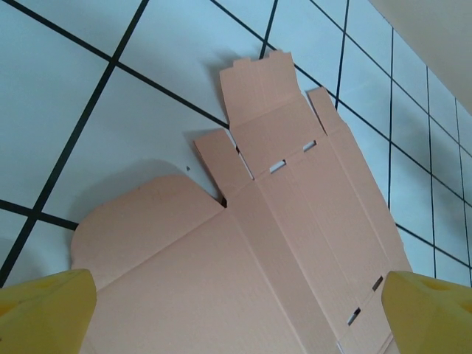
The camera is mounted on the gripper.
<question>how far away is the cardboard at pixel (276, 272) from the camera in this shot
Give it in centimetres.</question>
<answer>It's 21.4 cm away.</answer>
<question>Is the gripper more to the left than the cardboard at pixel (276, 272) is?</question>
<answer>yes</answer>
